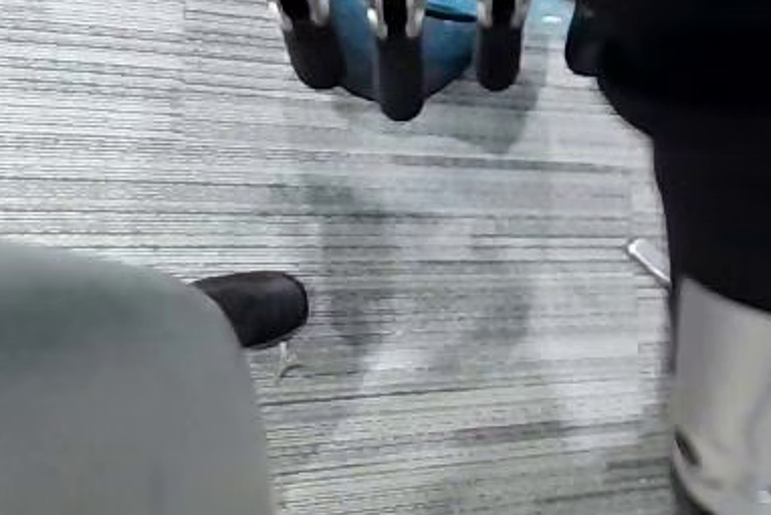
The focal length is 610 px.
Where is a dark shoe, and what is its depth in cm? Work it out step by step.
Pixel: (263, 303)
Edge pixels: (239, 273), (289, 336)
Size in pixels = sqrt((289 - 239)**2 + (336 - 273)**2) = 80 px
True size ~ 7.2 cm
Depth = focal length * true size / size in pixels = 610 * 7.2 / 80 = 54.9 cm
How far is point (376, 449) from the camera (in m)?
0.58
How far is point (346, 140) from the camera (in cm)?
60.3
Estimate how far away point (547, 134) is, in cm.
67.2
